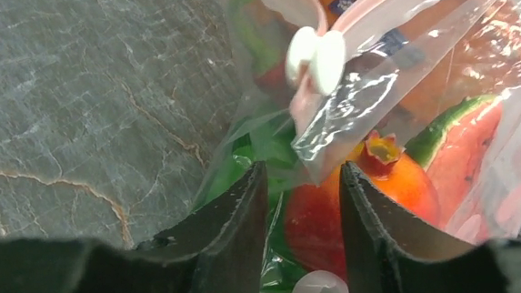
Lateral offset, tool tip to the white slider at (x=315, y=59) (centimeters)? Just the number. Positive means right.
+0.3
How far is the red round fruit at (x=395, y=182) from my fingertips (centimeters)? Just the number.
4.5
